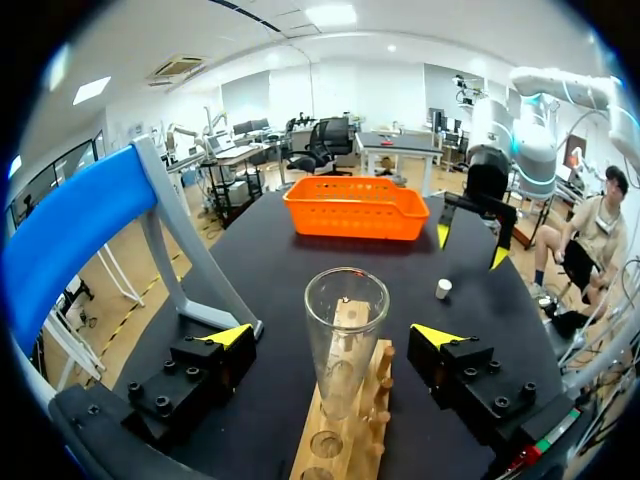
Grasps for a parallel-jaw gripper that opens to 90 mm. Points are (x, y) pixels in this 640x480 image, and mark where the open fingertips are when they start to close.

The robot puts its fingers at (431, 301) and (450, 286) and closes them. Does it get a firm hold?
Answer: Yes

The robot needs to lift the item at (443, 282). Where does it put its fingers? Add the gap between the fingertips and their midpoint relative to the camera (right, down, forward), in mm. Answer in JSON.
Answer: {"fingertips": [[429, 287], [452, 298]], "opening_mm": 42, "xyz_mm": [174, 68, 297]}

